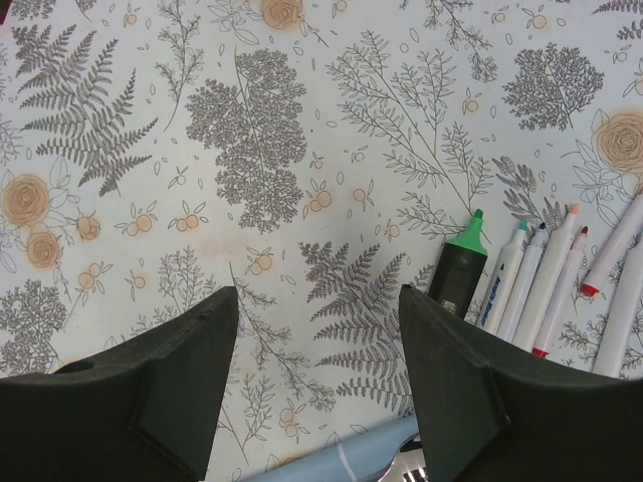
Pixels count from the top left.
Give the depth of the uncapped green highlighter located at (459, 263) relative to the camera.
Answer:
24.4 centimeters
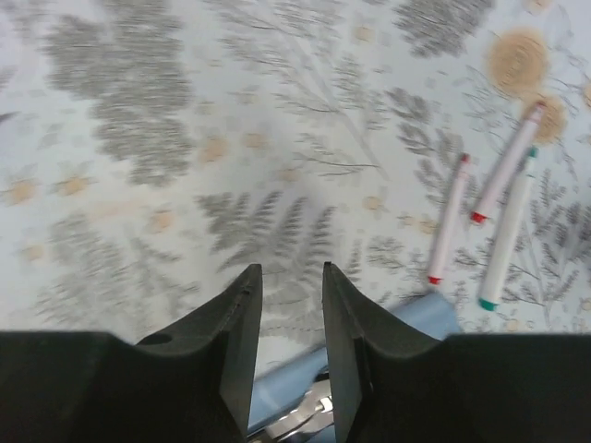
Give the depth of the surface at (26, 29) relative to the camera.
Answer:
22.3 centimeters
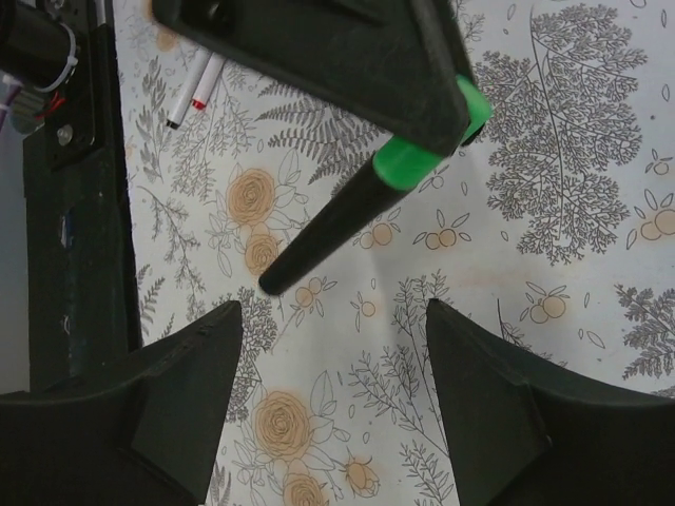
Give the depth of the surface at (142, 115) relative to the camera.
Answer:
33.8 centimeters
